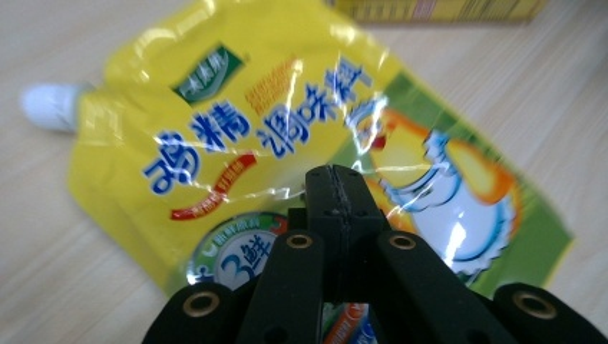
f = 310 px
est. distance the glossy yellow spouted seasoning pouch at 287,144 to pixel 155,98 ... 2 in
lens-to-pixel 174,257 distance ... 4 in
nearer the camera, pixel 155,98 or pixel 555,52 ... pixel 155,98
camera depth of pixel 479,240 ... 5 in
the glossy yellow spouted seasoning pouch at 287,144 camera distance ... 5 in
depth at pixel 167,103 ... 5 in
